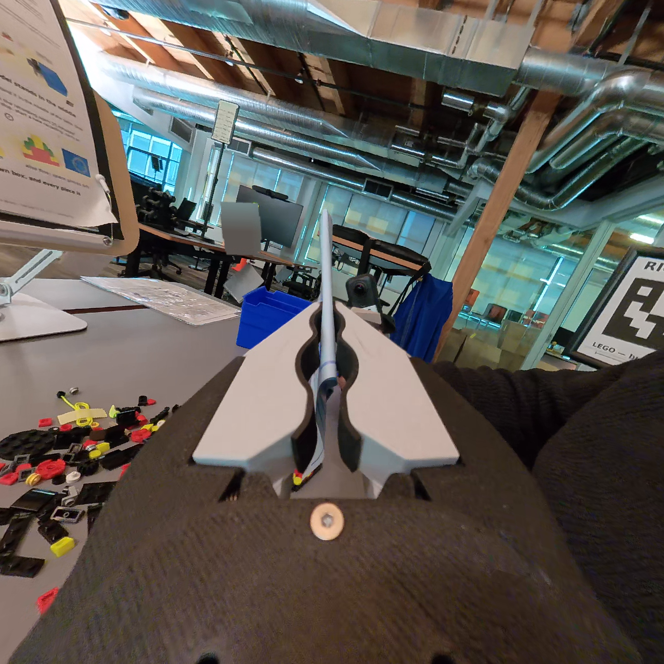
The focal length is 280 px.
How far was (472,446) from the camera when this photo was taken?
67 mm

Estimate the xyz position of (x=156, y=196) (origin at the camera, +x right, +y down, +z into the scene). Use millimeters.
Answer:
(-1427, -1103, 2269)

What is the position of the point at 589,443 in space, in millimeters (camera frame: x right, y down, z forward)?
(236, 102, 255)

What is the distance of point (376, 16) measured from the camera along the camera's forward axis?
2.127m

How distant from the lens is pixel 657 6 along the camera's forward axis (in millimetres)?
2028

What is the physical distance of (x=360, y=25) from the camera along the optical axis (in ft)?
7.065

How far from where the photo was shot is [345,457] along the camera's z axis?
0.081 meters

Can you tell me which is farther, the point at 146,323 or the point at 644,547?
the point at 146,323

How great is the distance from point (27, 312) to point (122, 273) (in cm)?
342.1

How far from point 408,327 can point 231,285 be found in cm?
234.2

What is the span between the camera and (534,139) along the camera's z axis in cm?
244.2

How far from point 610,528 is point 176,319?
0.667m

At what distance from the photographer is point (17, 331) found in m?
0.355

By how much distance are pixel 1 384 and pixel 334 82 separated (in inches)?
198.50

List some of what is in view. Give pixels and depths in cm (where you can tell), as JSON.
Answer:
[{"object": "thin light-blue instruction booklet", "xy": [325, 266], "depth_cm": 13.8}, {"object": "clear plastic bag", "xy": [162, 298]}, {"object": "printed sheet", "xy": [39, 108], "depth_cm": 32.8}, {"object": "blue bin", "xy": [267, 320], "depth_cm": 54.3}, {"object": "dark sleeve", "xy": [556, 413], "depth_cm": 40.0}, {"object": "grey table", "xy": [144, 352], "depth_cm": 41.9}]

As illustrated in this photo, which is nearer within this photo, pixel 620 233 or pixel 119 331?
pixel 119 331

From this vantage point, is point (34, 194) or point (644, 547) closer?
point (644, 547)

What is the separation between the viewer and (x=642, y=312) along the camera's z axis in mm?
659
